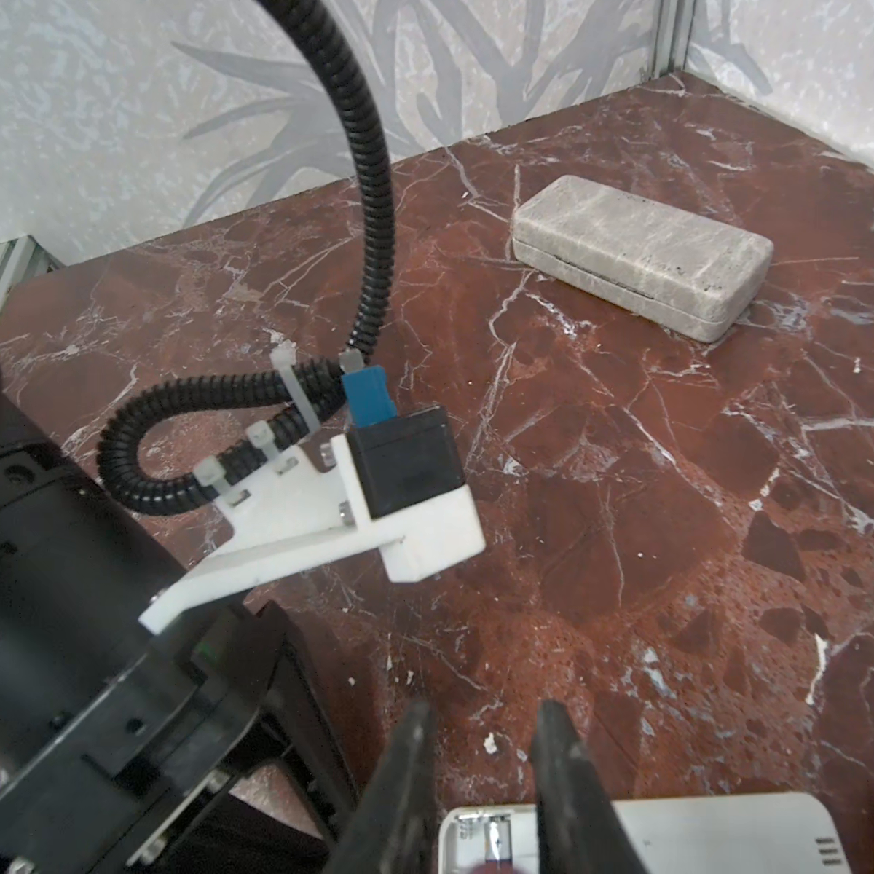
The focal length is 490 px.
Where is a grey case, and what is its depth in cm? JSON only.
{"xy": [658, 259], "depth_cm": 29.8}
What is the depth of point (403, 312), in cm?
35.6
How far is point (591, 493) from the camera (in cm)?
25.3
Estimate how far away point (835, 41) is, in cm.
42.4
